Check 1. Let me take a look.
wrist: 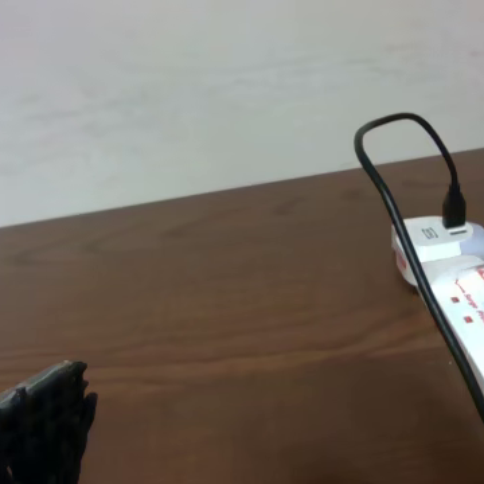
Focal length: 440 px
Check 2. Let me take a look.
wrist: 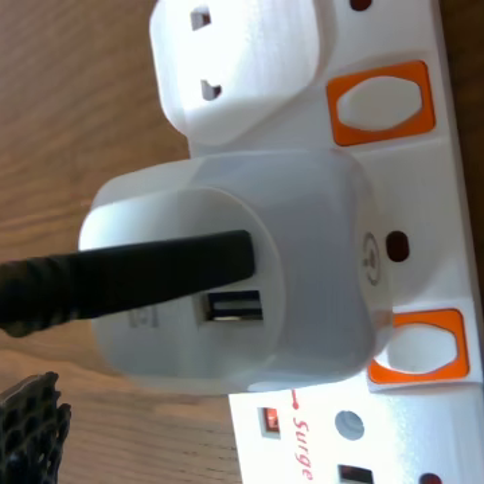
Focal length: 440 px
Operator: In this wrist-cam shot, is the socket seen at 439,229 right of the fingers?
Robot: yes
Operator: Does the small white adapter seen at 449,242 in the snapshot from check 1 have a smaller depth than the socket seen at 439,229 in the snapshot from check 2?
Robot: no
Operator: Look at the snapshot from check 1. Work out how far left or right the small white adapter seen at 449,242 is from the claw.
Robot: right 12.0 cm
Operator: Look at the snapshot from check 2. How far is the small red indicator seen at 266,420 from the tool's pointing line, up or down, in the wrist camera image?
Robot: down 2.0 cm
